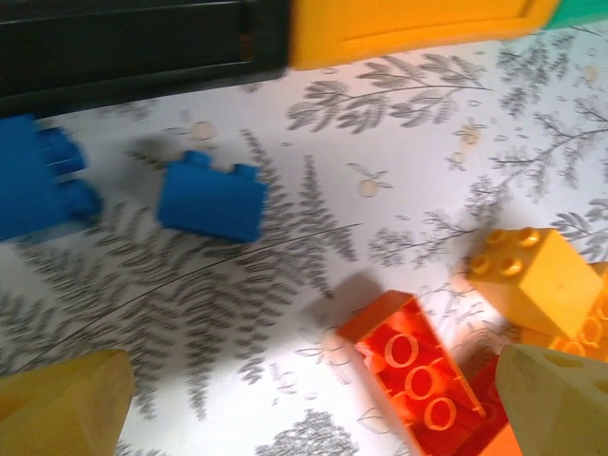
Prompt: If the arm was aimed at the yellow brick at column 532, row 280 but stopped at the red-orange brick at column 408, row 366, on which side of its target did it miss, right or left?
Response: left

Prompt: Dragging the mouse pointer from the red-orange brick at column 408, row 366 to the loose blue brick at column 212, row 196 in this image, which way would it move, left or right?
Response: left

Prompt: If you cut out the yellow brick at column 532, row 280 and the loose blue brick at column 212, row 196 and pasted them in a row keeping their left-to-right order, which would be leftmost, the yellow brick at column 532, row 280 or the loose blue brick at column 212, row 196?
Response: the loose blue brick

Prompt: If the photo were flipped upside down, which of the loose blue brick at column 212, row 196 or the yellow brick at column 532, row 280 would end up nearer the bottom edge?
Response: the loose blue brick

